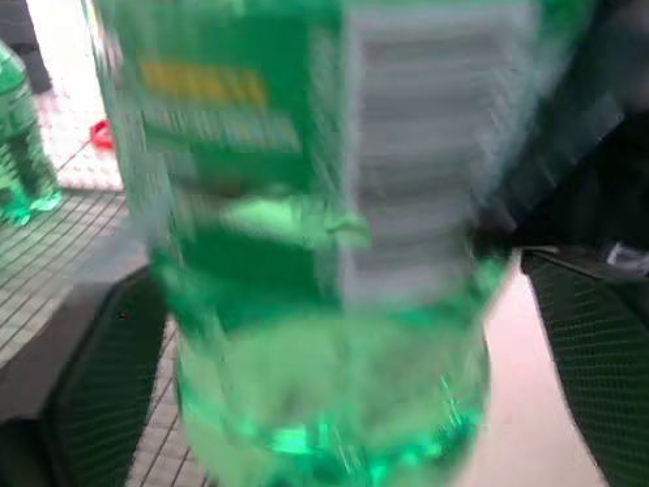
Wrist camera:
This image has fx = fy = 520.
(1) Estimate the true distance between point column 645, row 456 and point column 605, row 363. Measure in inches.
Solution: 0.5 in
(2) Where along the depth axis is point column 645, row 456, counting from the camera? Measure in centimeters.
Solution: 6.9 cm
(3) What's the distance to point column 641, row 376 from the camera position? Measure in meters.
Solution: 0.069 m
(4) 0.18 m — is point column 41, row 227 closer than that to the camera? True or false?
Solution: False
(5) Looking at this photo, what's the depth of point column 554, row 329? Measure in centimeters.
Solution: 9.0 cm
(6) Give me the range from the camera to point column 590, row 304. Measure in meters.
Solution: 0.079 m
